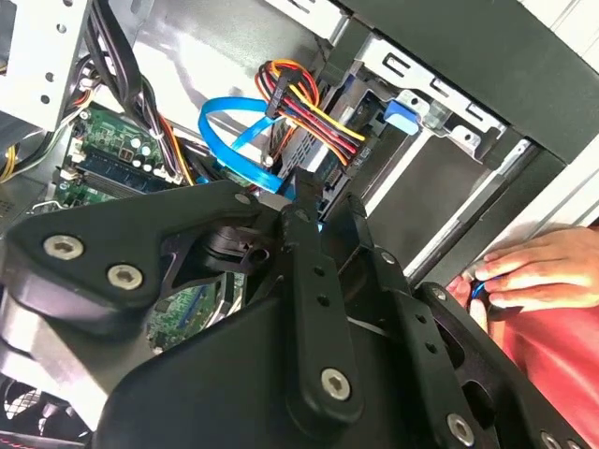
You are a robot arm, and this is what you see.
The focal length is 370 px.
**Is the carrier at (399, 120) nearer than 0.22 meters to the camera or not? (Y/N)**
Y

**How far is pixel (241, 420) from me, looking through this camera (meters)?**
0.058

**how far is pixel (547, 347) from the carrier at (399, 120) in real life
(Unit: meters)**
0.642

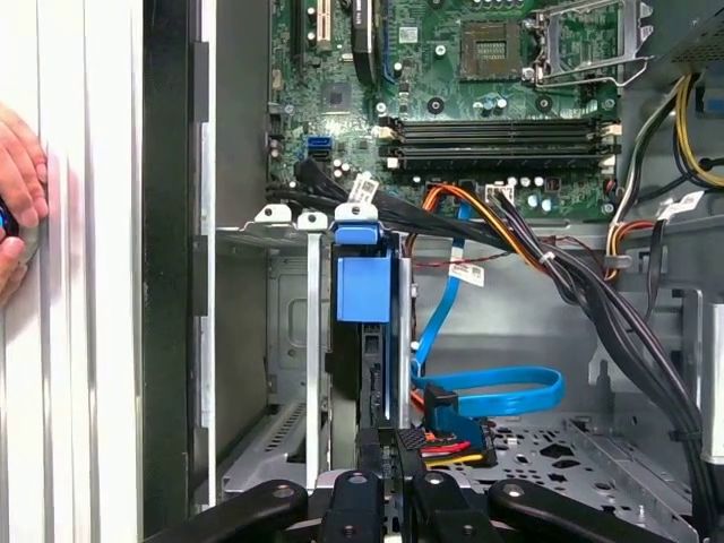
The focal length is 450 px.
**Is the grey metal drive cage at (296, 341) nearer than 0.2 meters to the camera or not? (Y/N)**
N

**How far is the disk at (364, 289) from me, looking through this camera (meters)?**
0.183

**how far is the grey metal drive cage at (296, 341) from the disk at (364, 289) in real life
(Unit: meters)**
0.172

